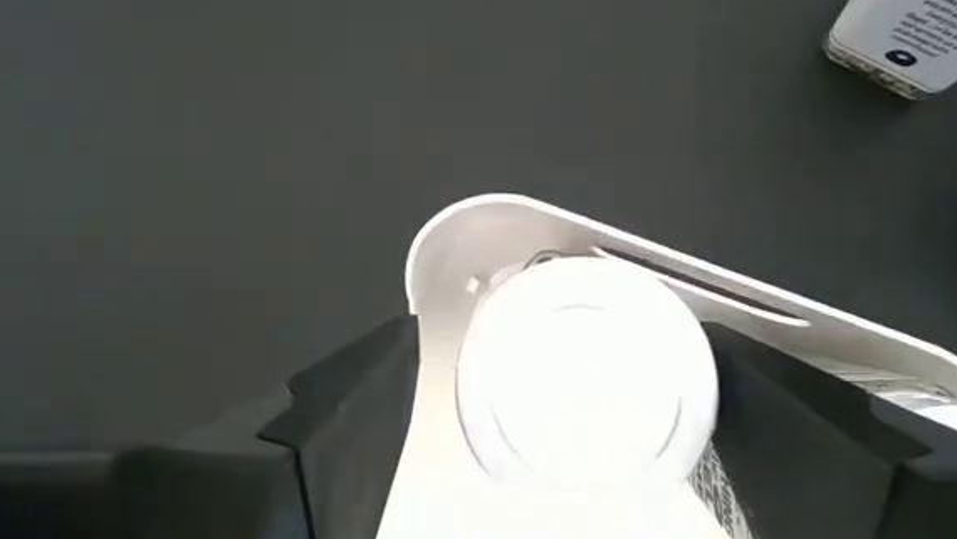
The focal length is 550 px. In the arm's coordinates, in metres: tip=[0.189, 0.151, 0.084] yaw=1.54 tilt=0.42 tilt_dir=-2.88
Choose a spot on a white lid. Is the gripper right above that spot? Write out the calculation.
White lid: at (586, 371)
Spot straight below the gripper: (561, 337)
Gap right in the image ≈ 0.004 m
Gap up in the image ≈ -0.002 m
Image right, in the arm's axes = (cos(yaw), sin(yaw)) = (cos(1.54), sin(1.54)) = (0.031, 1.000)
Image up, in the arm's axes = (-sin(yaw), cos(yaw)) = (-1.000, 0.031)
Move = gap right · image right + gap up · image up = 0.004 · (0.031, 1.000) + (-0.002) · (-1.000, 0.031) = (0.002, 0.004) m
Goal = tip + move = (0.189, 0.151) + (0.002, 0.004) = (0.191, 0.155) m
Length of the move = √(0.002² + 0.004²) = 0.004 m
Lined up (within 0.02 m)? 0.004 < 0.02, so yes
